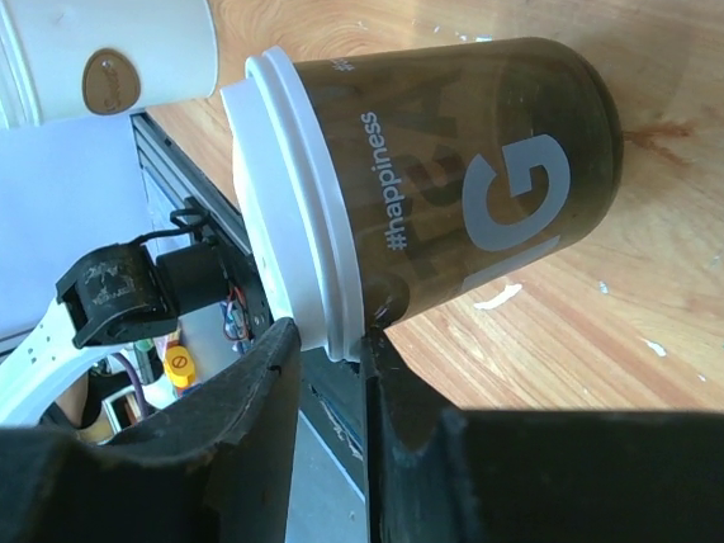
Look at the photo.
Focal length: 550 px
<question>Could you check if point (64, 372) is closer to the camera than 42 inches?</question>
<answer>Yep.</answer>
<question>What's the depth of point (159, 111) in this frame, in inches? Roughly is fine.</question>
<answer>24 inches.</answer>
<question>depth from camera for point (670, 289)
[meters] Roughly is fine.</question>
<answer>0.17 meters.</answer>
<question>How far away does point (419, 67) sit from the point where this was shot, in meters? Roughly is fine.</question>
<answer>0.14 meters.</answer>
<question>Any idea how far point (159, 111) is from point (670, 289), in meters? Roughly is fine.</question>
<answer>0.57 meters.</answer>
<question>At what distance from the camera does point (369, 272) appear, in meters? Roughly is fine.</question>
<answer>0.13 meters.</answer>
